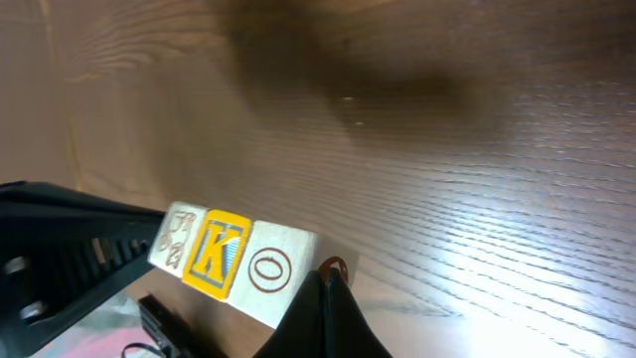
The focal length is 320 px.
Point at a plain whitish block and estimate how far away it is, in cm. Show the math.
Pixel: (180, 228)
Edge pixels: (163, 269), (189, 204)
Apparent size = √((189 - 163)² + (269 - 204)²) = 70 px
Real size ≈ 3.1 cm
Distance = focal length · real size / apparent size = 320 · 3.1 / 70 = 14.2 cm
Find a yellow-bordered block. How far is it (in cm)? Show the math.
Pixel: (213, 263)
Edge pixels: (202, 291), (230, 213)
Apparent size = √((230 - 202)² + (291 - 213)²) = 83 px
Real size ≈ 3.2 cm
Distance = focal length · real size / apparent size = 320 · 3.2 / 83 = 12.3 cm
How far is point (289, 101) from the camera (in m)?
0.252
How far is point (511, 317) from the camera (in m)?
0.167
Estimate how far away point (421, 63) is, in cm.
17.5
